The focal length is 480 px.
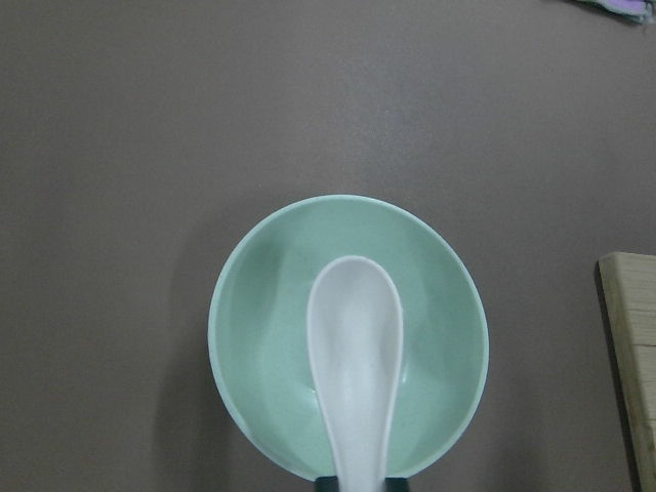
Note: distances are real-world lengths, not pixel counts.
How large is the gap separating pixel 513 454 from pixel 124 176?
0.28 metres

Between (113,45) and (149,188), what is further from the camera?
(113,45)

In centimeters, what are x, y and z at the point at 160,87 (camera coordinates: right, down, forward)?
(-10.7, -10.3, 30.3)

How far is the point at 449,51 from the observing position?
0.37m

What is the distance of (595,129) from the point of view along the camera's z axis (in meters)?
0.38

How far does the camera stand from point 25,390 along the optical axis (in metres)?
0.23

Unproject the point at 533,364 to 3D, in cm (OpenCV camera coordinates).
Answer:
(12.7, 7.2, 29.6)

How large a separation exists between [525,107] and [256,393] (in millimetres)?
292

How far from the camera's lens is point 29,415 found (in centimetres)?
22.7

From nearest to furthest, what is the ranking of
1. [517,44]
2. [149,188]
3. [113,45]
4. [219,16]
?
[149,188]
[113,45]
[219,16]
[517,44]

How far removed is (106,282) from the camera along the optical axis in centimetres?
25.6

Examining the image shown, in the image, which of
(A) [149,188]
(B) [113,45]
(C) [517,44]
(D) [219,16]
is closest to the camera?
(A) [149,188]

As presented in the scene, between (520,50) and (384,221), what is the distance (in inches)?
9.40

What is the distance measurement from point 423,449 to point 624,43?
407 millimetres

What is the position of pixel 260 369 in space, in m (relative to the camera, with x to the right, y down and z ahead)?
(-0.035, 0.062, 0.246)

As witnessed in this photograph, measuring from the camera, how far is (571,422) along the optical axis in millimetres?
289

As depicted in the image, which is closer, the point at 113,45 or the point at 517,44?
the point at 113,45

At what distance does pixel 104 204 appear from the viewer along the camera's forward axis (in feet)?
0.89

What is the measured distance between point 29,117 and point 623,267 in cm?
38.6

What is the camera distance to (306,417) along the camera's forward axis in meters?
0.24

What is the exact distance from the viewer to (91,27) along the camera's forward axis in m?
0.31

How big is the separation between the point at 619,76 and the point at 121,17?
396 mm

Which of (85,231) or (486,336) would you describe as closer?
(486,336)
